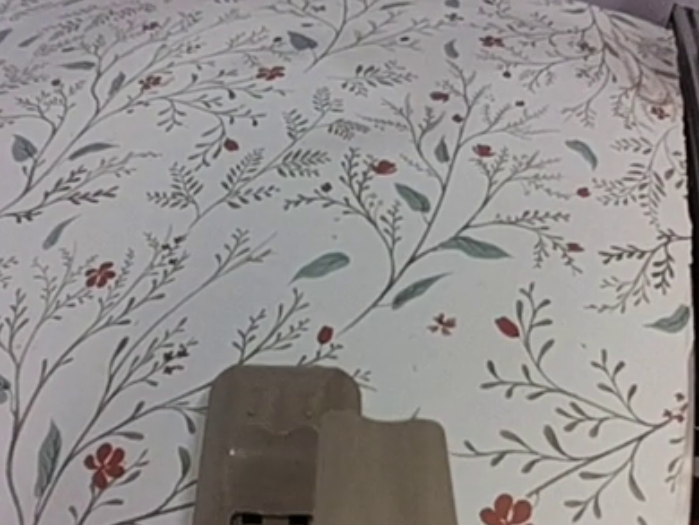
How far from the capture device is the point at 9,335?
220mm

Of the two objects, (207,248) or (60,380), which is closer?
(60,380)

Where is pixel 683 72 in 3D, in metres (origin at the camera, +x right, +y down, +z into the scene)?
(0.259, -0.151, 0.414)

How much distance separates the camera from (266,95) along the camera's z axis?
1.129 feet

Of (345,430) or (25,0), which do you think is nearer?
(345,430)

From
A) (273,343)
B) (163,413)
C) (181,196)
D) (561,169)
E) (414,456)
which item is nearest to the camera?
(414,456)

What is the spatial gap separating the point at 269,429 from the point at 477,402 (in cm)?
7.6

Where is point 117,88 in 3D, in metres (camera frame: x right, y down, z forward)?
(-0.145, -0.107, 0.352)

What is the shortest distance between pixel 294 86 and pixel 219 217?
12.1cm

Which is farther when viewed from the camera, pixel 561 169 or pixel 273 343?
pixel 561 169

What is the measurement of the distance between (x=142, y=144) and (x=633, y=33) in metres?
0.396

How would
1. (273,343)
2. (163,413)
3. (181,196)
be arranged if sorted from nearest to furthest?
(163,413)
(273,343)
(181,196)

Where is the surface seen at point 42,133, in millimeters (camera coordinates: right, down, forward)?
(-177, -74, 318)

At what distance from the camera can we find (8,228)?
0.262 metres

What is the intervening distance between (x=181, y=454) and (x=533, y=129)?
0.830ft

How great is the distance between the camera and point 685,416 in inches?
7.93

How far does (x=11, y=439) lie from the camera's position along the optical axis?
188 mm

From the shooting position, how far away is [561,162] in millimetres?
311

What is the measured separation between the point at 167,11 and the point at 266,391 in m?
0.364

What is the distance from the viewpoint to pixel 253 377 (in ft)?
0.623

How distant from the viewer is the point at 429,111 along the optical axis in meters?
0.338

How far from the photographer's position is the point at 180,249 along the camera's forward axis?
0.256 metres
